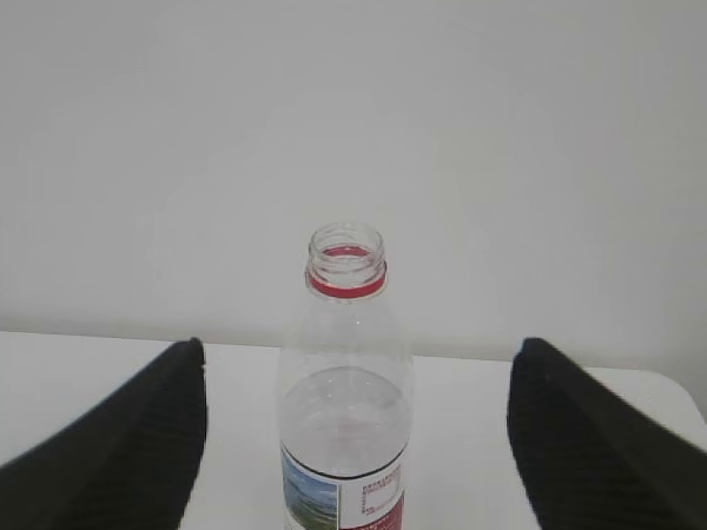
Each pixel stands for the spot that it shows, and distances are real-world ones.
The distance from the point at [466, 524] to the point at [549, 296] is 18.2 centimeters.
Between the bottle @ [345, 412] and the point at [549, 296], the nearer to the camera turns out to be the bottle @ [345, 412].
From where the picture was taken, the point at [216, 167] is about 41.0 centimeters away.
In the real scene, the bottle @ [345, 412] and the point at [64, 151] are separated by 29.9 centimeters, point to point.
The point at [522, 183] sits 39.9 centimeters from the camera.
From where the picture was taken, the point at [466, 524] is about 36.4 centimeters away.
